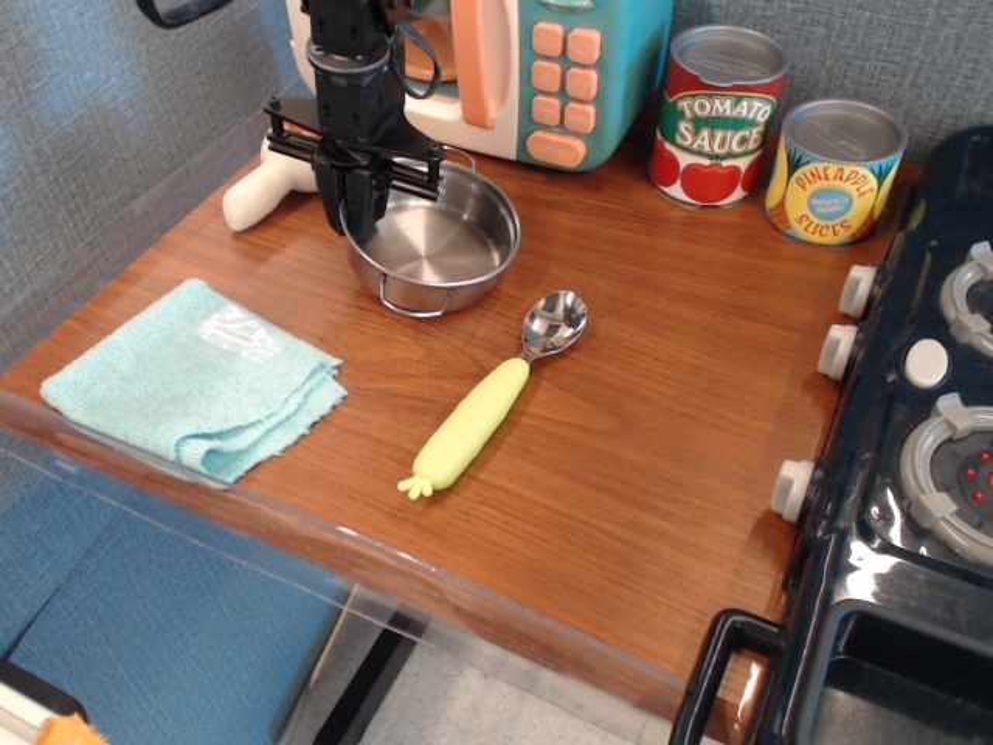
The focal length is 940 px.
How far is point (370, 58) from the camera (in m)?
0.449
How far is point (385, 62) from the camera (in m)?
0.455
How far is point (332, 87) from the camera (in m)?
0.462
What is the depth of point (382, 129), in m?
0.488
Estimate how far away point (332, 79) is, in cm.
45.9
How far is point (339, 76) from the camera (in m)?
0.446
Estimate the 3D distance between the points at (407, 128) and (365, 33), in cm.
6.3
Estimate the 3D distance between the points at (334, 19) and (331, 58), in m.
0.019
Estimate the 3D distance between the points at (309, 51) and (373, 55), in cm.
3.0
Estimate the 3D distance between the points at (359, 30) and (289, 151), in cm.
10.0
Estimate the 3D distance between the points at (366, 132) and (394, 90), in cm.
3.1
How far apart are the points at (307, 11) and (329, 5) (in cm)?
2.3
